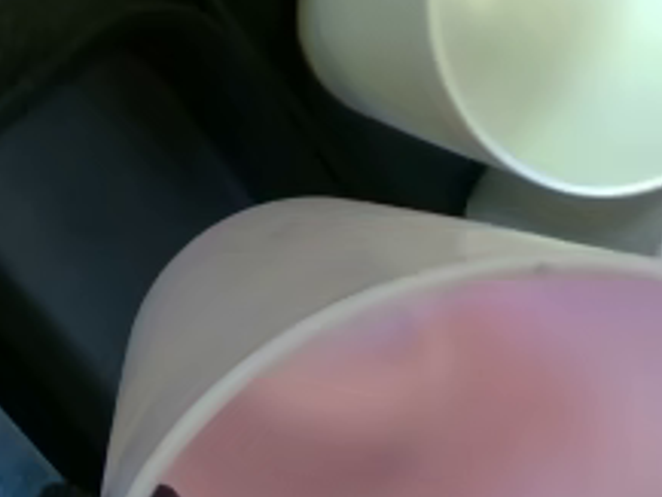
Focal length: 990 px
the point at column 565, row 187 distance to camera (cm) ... 18.7
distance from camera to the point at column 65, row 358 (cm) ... 23.3
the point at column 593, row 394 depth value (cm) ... 13.6
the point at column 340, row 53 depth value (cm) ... 21.4
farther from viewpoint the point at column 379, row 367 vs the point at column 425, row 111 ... point at column 425, row 111
